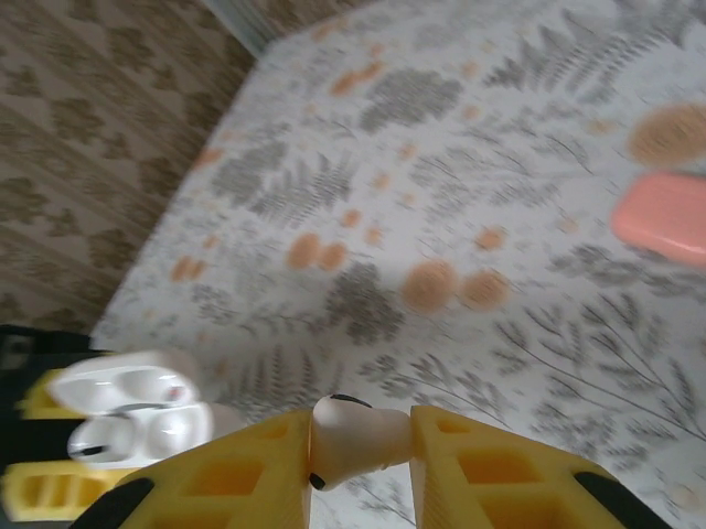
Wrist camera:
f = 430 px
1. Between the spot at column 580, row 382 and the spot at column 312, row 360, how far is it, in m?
Straight line: 0.189 metres.
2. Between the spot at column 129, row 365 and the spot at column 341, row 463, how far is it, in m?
Straight line: 0.096 metres.
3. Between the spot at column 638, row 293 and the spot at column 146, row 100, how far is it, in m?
Straight line: 0.732 metres.
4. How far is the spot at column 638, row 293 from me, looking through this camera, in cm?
The depth is 22.2 centimetres.
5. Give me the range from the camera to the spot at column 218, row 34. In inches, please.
I'd estimate 30.0 inches.
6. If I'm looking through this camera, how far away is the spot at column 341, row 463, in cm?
Estimated at 8.0 centimetres.
